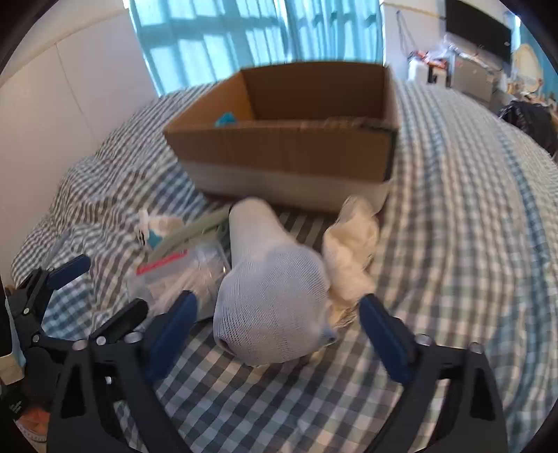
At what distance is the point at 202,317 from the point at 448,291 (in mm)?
200

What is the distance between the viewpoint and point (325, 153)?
139 mm

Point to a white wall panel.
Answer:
(52, 105)

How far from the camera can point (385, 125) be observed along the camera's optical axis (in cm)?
10.9

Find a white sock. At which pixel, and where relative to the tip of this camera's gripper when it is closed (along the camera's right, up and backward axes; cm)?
(272, 289), offset (-0.5, 0.6, 1.4)

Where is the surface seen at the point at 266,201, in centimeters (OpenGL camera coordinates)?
(-1.2, 3.2, -21.6)

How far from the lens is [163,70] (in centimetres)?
66.9

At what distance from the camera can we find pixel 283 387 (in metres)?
0.13

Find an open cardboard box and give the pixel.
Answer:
(289,150)

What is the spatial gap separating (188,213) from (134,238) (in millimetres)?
87

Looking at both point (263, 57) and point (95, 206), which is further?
point (263, 57)

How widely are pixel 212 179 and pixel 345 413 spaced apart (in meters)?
0.24

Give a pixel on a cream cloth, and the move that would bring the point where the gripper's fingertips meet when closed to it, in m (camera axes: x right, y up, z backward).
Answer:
[352, 250], offset (0.051, 0.025, -0.017)

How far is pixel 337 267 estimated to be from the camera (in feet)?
0.45

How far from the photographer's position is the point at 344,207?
15.2 centimetres

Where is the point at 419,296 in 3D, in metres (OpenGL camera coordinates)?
(0.108, -0.048, -0.135)

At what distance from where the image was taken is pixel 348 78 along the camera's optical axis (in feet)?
0.73

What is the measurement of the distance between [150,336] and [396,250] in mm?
187

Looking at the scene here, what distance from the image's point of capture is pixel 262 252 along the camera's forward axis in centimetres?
13.3

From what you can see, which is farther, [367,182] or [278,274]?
[367,182]

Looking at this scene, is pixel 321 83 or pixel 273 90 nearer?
pixel 321 83

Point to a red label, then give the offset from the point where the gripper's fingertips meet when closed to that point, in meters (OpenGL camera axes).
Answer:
(162, 263), offset (-0.094, 0.013, -0.023)
